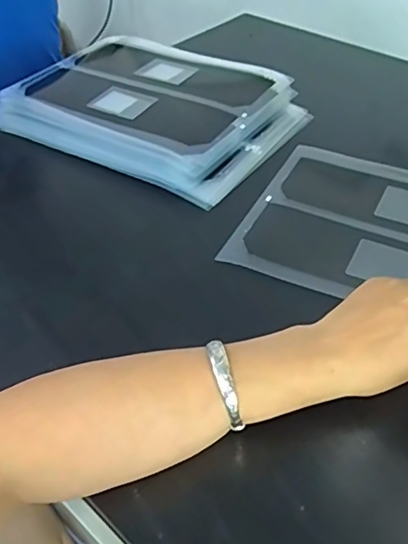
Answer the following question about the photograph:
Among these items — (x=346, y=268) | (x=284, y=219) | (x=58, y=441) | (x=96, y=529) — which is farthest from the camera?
(x=284, y=219)

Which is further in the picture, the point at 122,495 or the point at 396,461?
the point at 396,461

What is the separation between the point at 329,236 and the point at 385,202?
0.262 feet

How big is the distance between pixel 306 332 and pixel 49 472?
189mm

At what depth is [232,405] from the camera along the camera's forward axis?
0.337 metres

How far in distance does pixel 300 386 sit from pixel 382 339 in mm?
62

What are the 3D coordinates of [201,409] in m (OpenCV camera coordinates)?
(-0.002, 0.084, 0.329)

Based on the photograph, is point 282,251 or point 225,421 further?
point 282,251

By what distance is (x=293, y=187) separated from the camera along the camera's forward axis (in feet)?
1.829

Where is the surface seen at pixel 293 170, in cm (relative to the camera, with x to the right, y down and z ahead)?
(9.5, -10.7, 58.2)

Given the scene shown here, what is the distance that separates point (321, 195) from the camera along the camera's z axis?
550 millimetres

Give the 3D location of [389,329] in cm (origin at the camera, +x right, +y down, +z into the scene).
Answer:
(12.1, 3.8, 35.7)

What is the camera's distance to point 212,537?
31.3cm

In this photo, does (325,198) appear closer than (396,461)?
No

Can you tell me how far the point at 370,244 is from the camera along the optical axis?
495 millimetres

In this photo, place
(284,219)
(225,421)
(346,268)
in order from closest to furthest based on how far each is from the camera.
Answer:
1. (225,421)
2. (346,268)
3. (284,219)

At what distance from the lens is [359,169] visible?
1.904 ft

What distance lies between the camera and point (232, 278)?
18.60 inches

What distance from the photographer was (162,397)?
1.067 feet

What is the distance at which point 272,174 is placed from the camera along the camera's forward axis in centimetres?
57.8

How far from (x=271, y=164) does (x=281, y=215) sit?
0.090 meters

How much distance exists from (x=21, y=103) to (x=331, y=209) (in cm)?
38.1

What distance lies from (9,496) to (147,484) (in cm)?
8.4
